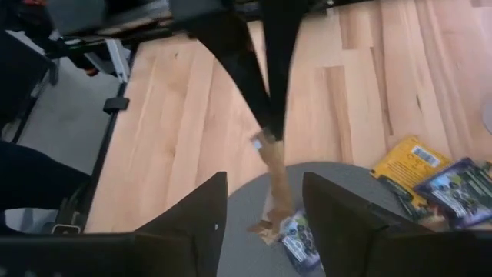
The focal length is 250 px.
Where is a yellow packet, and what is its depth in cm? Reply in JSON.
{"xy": [412, 161], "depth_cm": 30.5}
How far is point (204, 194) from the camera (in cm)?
8.0
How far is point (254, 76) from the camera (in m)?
0.126
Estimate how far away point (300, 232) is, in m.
0.307
